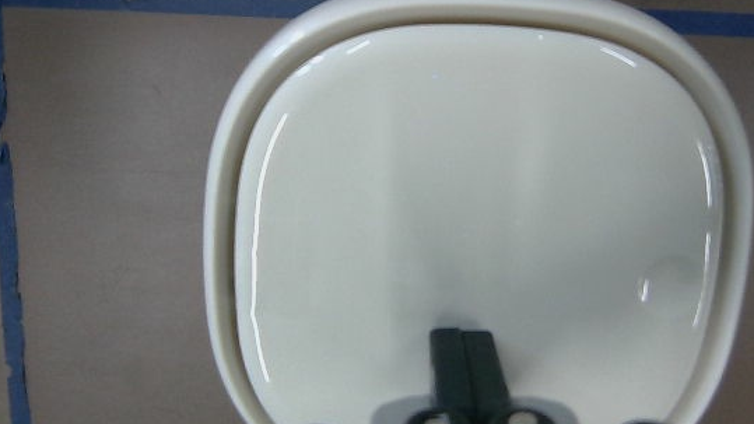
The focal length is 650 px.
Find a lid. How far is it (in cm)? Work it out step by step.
Location: (511, 178)
Endpoints: (231, 226), (741, 233)
Span in pixels = sqrt((741 - 231)**2 + (233 - 226)**2) = 510 px
Physical span ~ 12.8 cm
Depth = focal length * physical span / span in pixels = 650 * 12.8 / 510 = 16.3 cm
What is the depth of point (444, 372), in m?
0.136
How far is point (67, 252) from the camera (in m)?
0.293
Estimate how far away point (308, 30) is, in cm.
14.8
